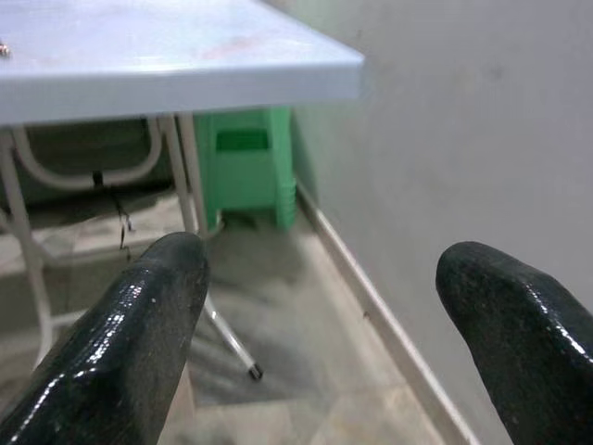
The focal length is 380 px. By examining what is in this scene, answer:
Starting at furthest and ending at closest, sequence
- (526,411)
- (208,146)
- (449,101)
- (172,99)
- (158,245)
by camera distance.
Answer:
(208,146) > (449,101) > (172,99) > (158,245) > (526,411)

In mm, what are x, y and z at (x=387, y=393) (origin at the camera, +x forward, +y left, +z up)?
(845, -194, -395)

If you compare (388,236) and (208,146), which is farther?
(208,146)

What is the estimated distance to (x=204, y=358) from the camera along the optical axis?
0.895 meters

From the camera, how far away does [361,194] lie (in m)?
0.948

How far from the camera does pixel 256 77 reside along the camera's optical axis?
34.7 cm

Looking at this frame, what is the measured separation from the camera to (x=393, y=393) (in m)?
0.845

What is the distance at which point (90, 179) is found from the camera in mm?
791

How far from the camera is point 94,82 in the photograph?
1.044 feet

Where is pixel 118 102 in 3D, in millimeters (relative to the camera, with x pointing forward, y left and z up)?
(330, 161, 102)

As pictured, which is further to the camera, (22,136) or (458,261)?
(22,136)

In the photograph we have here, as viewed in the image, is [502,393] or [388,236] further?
[388,236]

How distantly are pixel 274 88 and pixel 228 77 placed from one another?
0.045m

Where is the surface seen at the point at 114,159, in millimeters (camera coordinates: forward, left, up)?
(841, 420, 130)

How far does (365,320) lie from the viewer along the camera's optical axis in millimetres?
989

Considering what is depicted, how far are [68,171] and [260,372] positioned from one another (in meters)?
0.610

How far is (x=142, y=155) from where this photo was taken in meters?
0.849

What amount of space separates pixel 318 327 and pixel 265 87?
737 millimetres

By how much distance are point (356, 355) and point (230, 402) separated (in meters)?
0.311

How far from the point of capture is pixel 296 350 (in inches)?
36.03

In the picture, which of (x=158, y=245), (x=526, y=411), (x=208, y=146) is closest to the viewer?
(x=526, y=411)

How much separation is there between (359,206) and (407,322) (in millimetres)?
303
